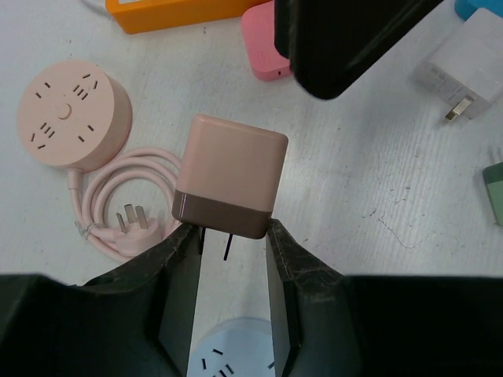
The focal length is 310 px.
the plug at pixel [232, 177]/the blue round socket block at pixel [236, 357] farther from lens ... blue round socket block
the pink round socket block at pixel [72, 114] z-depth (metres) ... 0.274
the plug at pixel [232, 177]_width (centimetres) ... 3.9
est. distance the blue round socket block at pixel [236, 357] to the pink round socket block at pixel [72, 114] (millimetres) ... 245
